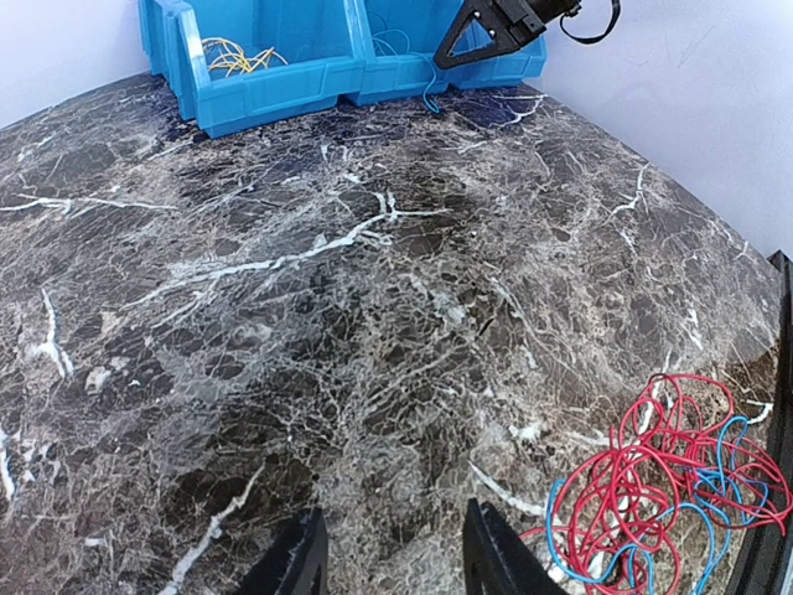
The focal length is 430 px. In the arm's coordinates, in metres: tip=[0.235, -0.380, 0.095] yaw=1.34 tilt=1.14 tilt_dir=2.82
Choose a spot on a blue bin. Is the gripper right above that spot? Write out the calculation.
Blue bin: at (317, 34)
Going straight down, the gripper lands at: (356, 557)
Error right in the image: about -0.067 m
Error up in the image: about 0.399 m
Image right, in the arm's axes = (cos(yaw), sin(yaw)) = (cos(1.34), sin(1.34)) = (0.229, 0.973)
Image up, in the arm's axes = (-sin(yaw), cos(yaw)) = (-0.973, 0.229)
Move = error right * image right + error up * image up = -0.067 * (0.229, 0.973) + 0.399 * (-0.973, 0.229) = (-0.404, 0.026) m
New position = tip + move = (0.235, -0.380) + (-0.404, 0.026) = (-0.169, -0.354) m
Length of the move = sqrt((-0.404)^2 + 0.026^2) = 0.405 m
Lined up (within 0.02 m)? 0.405 >= 0.02, so no
